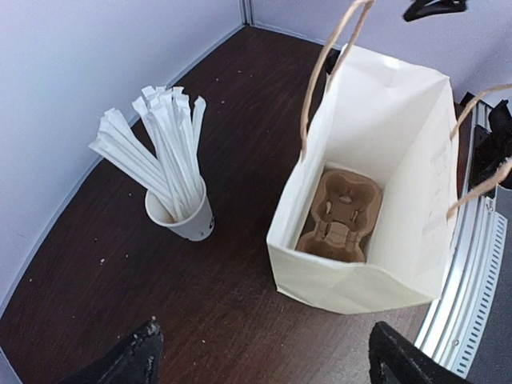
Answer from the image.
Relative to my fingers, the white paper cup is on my left.
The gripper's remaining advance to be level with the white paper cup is 25.3 centimeters.
